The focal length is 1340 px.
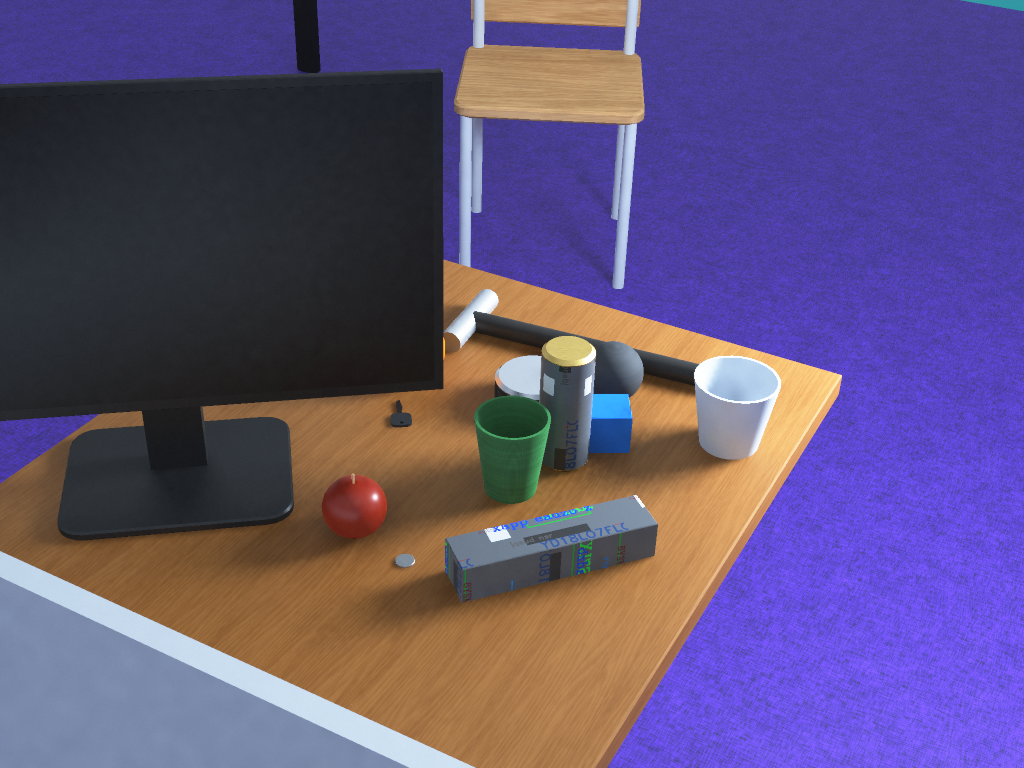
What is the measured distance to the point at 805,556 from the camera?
2488mm

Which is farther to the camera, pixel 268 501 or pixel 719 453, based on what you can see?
pixel 719 453

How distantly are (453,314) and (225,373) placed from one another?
0.40 metres

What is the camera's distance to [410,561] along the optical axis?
123.6cm

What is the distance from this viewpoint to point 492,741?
106.3 centimetres

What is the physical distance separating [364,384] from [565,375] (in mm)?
195

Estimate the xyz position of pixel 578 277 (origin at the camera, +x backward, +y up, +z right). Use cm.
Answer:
(-335.0, 26.6, 16.6)

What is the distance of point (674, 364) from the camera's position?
1488 millimetres

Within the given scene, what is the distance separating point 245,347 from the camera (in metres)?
1.26

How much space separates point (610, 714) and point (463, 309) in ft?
2.15

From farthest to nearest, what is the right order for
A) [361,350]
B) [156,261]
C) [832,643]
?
[832,643] > [361,350] > [156,261]

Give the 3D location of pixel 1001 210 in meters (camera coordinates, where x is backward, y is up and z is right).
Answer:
(-3.734, 0.483, 1.363)

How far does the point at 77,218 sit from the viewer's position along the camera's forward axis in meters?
1.16

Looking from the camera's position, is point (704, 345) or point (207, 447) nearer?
point (207, 447)

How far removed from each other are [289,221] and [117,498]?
1.071 feet

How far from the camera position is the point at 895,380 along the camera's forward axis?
117.93 inches

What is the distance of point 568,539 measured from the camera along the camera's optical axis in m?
1.21
